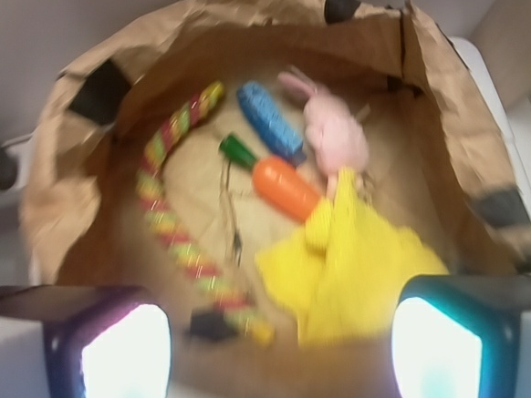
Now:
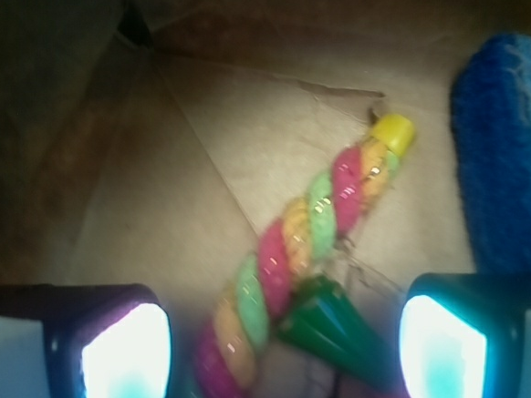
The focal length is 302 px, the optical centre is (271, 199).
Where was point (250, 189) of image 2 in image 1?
[180, 179]
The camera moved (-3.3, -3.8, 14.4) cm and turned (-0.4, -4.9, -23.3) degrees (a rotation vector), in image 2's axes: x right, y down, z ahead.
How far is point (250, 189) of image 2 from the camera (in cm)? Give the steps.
Same point in image 1: (180, 179)
Lens distortion: small
With the camera's turn undone = (180, 179) rotated by (0.4, 4.9, 23.3) degrees = (222, 149)
Shift in y = 149 − 189 = -40 px
Pixels from centre = 149 − 199 = -50 px
Depth = (focal length × move down − pixels from centre × move ahead) ÷ shift = (302 × (-3.8) − (-50) × 14.4) ÷ (-40) = (-1147.6 − (-720)) ÷ (-40) = -427.6 ÷ (-40) = 10.7 cm
